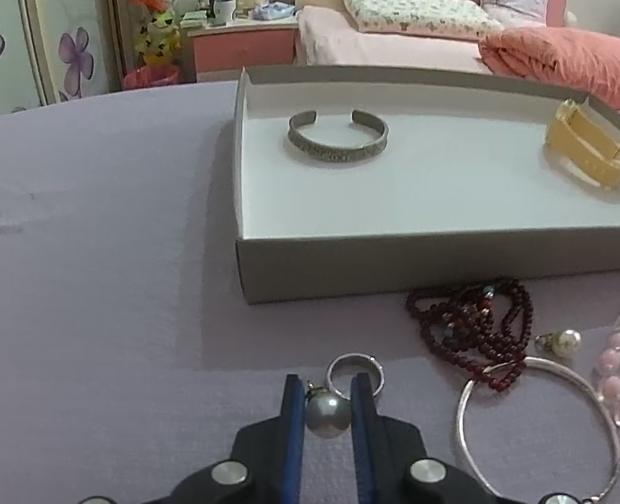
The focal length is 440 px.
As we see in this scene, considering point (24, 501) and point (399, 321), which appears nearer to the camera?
point (24, 501)

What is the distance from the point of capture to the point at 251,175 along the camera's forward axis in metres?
0.258

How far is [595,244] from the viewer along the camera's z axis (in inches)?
7.24

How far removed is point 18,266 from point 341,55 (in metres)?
1.374

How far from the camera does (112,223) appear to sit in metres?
0.228

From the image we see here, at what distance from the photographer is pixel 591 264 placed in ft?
0.639

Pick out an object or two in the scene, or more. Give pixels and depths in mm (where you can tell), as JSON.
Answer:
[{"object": "purple cloth", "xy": [44, 316], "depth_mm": 178}, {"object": "silver ring", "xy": [358, 371]}, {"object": "round grey pearl", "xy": [326, 420], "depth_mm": 115}, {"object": "grey tray", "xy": [473, 252], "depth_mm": 177}]

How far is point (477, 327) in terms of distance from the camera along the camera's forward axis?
0.545ft

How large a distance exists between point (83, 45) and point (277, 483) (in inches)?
75.65

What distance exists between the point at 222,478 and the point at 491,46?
167.4 centimetres

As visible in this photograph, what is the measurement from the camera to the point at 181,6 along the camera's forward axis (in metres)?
1.859

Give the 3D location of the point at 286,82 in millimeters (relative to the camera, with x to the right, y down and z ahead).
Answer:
(-19, -132, 324)

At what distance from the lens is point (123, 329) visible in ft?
0.572

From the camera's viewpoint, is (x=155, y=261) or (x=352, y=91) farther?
(x=352, y=91)

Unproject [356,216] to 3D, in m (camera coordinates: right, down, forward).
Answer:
(0.025, -0.019, 0.231)

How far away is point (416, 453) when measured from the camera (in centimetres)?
7.9

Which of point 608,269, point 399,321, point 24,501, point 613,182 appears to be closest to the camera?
point 24,501

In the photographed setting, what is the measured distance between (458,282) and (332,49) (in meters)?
1.426
